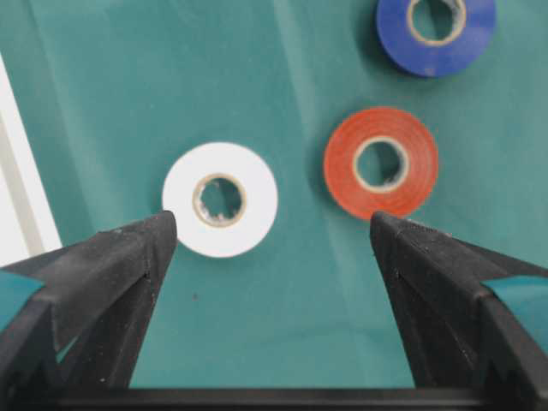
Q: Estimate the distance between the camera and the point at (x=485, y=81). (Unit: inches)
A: 14.6
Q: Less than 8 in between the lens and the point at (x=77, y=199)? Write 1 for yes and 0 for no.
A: 0
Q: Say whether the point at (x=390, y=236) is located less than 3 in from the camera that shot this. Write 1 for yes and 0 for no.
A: 0
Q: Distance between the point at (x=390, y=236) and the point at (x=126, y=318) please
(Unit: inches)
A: 2.8
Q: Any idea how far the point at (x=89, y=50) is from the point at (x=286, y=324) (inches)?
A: 9.4
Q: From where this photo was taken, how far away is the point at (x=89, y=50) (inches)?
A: 14.9
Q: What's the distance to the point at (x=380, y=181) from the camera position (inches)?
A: 14.9
